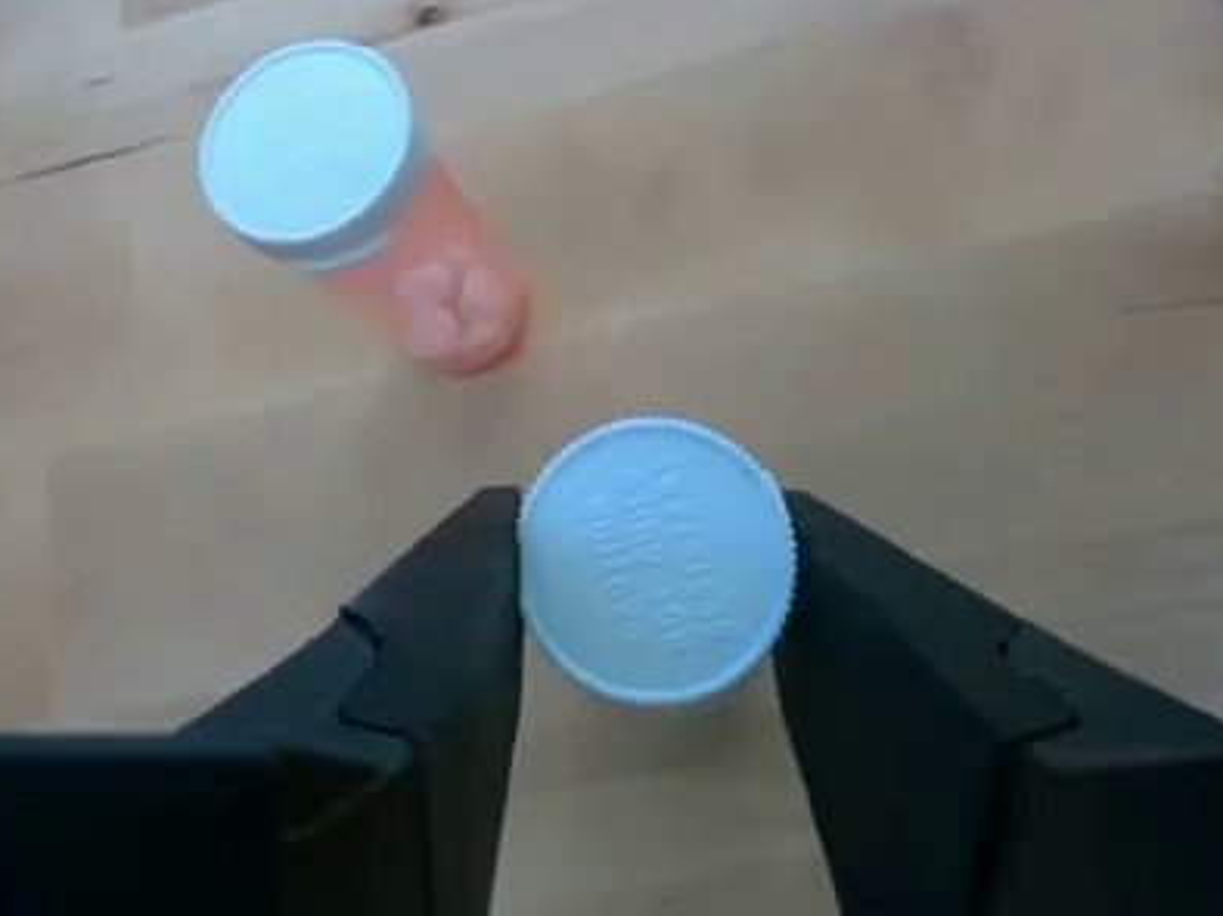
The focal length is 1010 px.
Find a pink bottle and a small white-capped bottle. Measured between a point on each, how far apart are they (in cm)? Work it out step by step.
Pink bottle: at (355, 194), depth: about 11.0 cm
Small white-capped bottle: at (653, 563), depth: about 9.4 cm
Gap in the image plane: about 4.9 cm
Depth gap = 11.0 - 9.4 = 1.6 cm
Distance = sqrt(gap in the image plane^2 + depth gap^2) = sqrt(4.9^2 + 1.6^2) = 5.2 cm
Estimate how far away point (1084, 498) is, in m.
0.14
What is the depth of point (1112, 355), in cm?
14.6
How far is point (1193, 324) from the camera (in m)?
0.14
